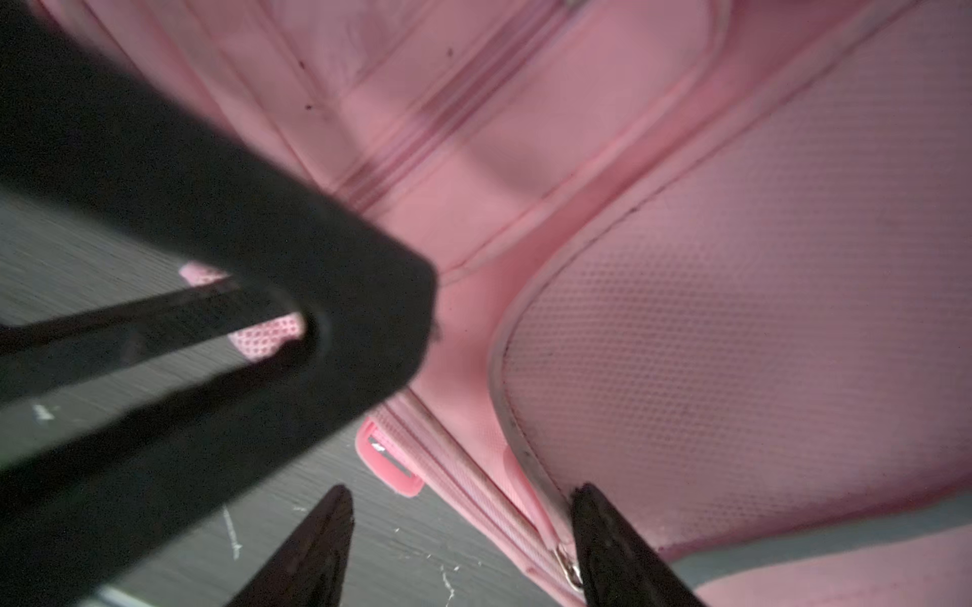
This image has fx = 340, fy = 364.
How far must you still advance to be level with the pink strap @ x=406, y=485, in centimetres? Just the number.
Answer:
6.9
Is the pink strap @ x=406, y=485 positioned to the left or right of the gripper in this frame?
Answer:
left
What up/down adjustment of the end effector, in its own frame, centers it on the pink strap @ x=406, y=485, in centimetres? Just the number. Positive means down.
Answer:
8.5
